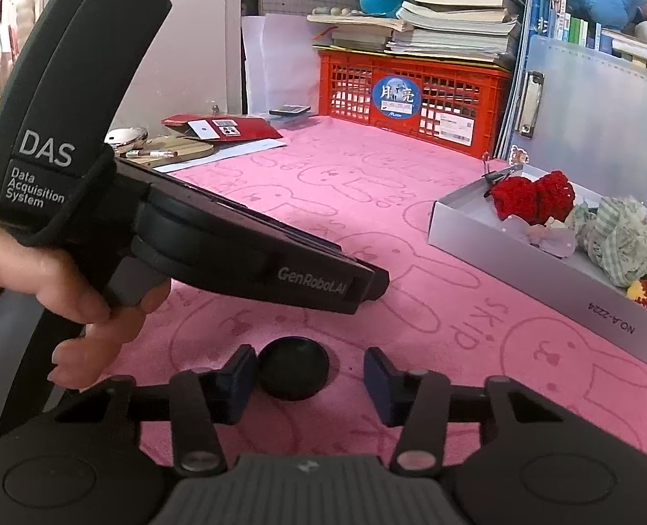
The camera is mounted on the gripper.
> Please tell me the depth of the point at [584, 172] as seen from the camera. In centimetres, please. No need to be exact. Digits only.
41
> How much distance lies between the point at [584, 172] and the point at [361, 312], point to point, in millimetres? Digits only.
425
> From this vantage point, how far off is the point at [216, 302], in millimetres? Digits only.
209
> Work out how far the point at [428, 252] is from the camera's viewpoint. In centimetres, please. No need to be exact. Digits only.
26
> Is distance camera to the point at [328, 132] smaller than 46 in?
Yes
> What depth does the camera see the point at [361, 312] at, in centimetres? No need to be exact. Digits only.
21
